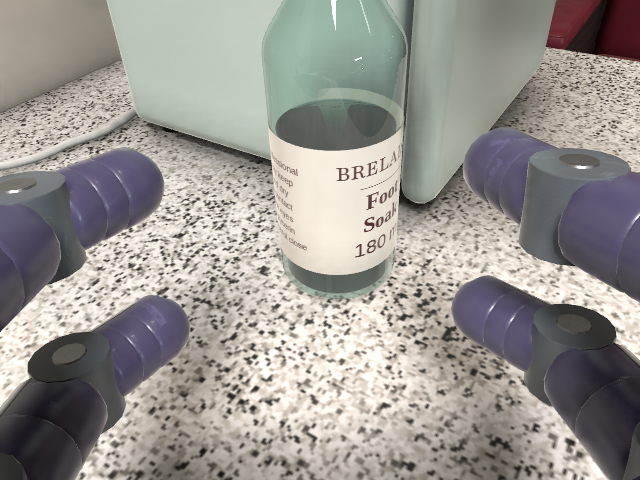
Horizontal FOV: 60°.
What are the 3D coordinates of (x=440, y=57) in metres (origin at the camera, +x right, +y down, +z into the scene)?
(0.058, -0.087, 0.266)

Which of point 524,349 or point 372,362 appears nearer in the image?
point 524,349

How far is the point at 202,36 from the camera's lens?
0.338m

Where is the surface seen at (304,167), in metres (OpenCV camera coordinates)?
(-0.007, -0.030, 0.233)

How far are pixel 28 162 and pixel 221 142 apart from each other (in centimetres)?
14.0

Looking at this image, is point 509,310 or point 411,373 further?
point 411,373

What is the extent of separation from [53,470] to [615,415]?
115mm

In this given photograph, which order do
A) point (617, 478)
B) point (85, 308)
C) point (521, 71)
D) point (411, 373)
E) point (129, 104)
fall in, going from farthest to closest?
1. point (129, 104)
2. point (521, 71)
3. point (85, 308)
4. point (411, 373)
5. point (617, 478)

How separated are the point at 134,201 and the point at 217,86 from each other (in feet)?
0.792

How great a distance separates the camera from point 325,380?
0.245 meters

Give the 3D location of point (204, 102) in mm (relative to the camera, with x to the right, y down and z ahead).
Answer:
(-77, -91, 370)

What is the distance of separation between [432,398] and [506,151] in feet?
0.454

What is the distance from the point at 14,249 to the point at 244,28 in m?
0.249

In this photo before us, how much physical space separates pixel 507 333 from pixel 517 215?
0.037m

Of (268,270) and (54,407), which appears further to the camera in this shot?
(268,270)

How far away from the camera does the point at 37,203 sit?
0.111 meters

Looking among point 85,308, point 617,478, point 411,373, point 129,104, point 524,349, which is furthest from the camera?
point 129,104

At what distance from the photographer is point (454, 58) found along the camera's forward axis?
0.892 ft

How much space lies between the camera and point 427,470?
21.1 centimetres

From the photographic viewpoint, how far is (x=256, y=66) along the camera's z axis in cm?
32.8

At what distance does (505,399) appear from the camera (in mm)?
234

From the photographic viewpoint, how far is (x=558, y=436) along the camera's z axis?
22.0cm

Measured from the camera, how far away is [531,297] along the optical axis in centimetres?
15.2
